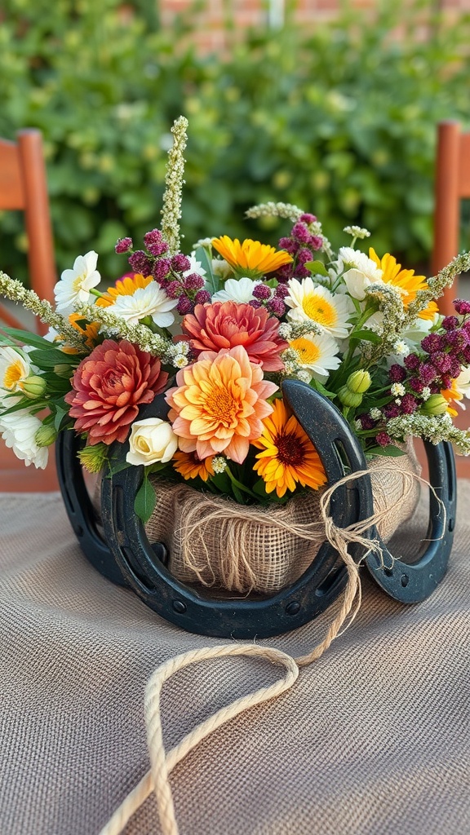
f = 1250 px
Can you measure the purple flower cluster at <166, 270> to the orange dahlia at <220, 405>? (in mm) Format: JSON

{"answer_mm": 94}

Edge to edge, how wide is the orange dahlia at <220, 405>? (in mm) Format: JSON

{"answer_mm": 66}

Quick check: width of the pink dahlia at <113, 390>? (in mm) Format: JSON

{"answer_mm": 60}

I'd like the real length of the purple flower cluster at <166, 270>, please. (in mm) Format: JSON

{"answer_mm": 65}

The yellow daisy at <287, 454> to the pink dahlia at <113, 390>, how far? (in mm) Format: JSON

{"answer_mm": 112}

Can you tell how far the pink dahlia at <113, 390> is from the camera? (in mm) Format: JSON

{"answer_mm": 748}

